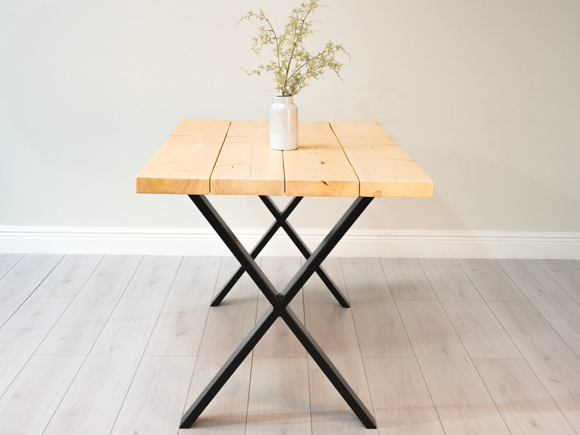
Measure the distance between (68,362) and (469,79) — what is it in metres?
2.26

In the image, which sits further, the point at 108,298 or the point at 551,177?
the point at 551,177

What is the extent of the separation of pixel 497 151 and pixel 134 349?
2.07 meters

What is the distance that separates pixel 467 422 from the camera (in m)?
1.66

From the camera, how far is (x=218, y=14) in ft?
8.41

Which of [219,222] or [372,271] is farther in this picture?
[372,271]

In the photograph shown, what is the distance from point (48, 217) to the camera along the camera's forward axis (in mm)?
2854

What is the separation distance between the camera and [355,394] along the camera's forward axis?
1.65 meters

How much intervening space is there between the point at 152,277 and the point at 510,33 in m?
2.17

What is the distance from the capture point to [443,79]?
266cm

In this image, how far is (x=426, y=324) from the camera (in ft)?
7.34

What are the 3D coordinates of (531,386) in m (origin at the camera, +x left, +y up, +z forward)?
(-0.86, -0.60, 1.84)

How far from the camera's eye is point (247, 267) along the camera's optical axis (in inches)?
61.8

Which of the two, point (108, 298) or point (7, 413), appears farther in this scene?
point (108, 298)

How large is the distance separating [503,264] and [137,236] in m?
2.02

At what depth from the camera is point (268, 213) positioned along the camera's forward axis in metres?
2.85

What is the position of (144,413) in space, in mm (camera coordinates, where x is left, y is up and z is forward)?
(468, -630, 1668)

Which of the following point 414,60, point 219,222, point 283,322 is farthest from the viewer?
point 414,60

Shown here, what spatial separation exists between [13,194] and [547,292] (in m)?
2.83

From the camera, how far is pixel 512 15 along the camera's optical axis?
257 cm

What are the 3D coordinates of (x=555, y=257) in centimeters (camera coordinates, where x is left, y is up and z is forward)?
(-151, -23, 295)

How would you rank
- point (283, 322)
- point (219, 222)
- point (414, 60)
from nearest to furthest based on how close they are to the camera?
1. point (219, 222)
2. point (283, 322)
3. point (414, 60)

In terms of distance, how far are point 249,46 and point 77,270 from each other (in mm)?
1442
